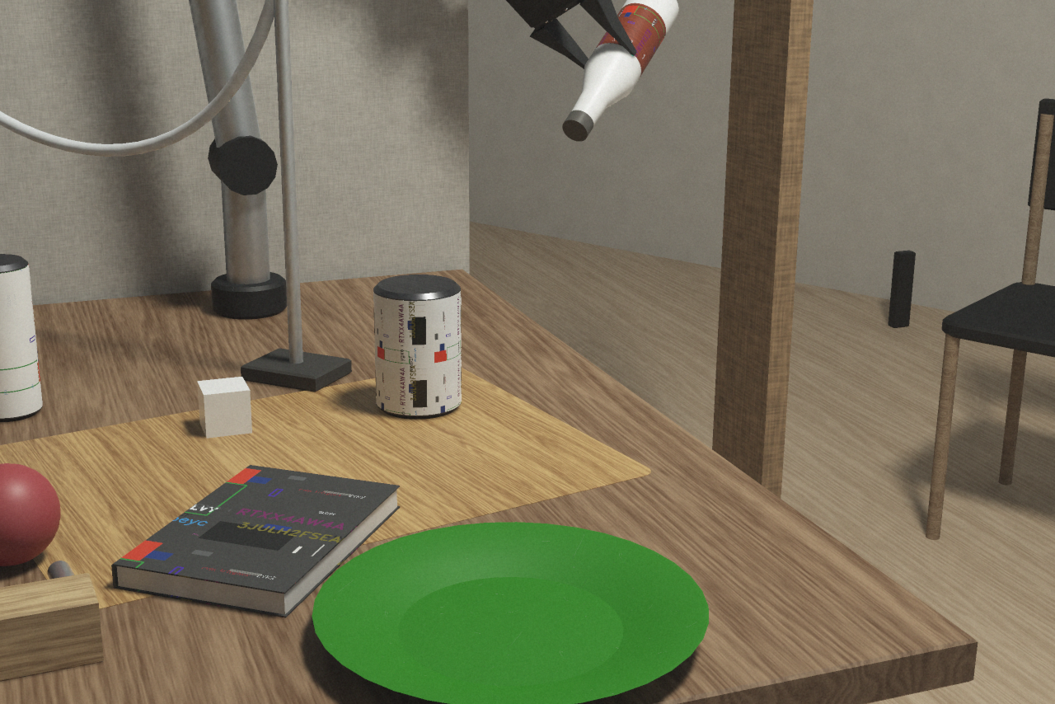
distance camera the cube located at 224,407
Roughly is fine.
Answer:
Roughly 1158mm
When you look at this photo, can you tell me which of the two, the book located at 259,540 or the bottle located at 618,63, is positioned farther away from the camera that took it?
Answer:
The bottle
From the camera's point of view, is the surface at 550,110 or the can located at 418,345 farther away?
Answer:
The surface at 550,110
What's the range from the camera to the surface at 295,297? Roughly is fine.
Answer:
Roughly 1284mm
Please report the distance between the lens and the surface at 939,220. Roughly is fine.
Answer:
Roughly 4501mm
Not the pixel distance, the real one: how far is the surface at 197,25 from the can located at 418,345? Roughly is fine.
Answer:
Roughly 463mm
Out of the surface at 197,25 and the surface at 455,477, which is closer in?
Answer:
The surface at 455,477
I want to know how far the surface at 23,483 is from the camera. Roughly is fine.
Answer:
Roughly 912mm
